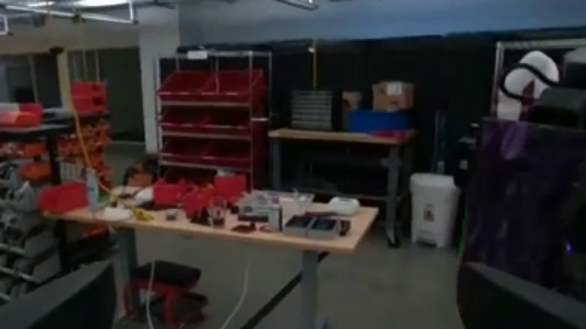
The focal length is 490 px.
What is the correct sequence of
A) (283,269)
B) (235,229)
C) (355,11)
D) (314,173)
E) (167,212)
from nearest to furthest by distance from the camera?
(235,229)
(167,212)
(283,269)
(314,173)
(355,11)

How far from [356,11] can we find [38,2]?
3910 mm

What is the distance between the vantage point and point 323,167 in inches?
206.82

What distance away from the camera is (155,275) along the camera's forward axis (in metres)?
3.04

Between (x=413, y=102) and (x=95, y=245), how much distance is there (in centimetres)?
336.9

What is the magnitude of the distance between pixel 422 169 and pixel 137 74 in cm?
391.3

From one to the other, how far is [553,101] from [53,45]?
651.9 cm

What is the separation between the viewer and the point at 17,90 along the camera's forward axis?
6.00 meters

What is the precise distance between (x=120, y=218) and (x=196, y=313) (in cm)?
87.3

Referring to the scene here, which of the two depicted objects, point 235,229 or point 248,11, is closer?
point 235,229

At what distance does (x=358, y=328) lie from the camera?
10.061ft

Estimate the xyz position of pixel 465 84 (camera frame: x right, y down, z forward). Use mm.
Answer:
(1670, -768, 4974)

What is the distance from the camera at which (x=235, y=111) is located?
17.827 feet

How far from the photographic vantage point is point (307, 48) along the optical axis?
5.36m

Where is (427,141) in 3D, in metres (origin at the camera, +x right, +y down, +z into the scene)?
(1.358, -0.220, 5.112)

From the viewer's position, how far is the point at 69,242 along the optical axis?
3181mm

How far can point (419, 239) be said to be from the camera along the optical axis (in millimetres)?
4807

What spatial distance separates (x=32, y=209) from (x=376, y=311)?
7.672 feet

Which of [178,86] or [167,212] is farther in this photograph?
[178,86]

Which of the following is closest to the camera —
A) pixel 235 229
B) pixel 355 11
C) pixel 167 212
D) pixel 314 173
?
pixel 235 229

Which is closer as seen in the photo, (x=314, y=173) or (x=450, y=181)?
(x=450, y=181)

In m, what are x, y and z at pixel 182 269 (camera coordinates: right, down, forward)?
(-0.725, 0.688, 3.099)

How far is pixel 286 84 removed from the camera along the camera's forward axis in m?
5.44
